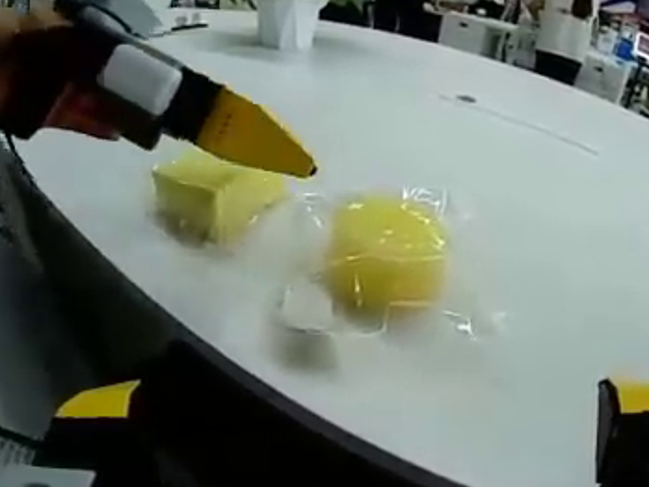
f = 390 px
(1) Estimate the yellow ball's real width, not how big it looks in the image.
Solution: ~7.1 centimetres
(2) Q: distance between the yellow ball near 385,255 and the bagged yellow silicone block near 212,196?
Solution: ~12.4 centimetres
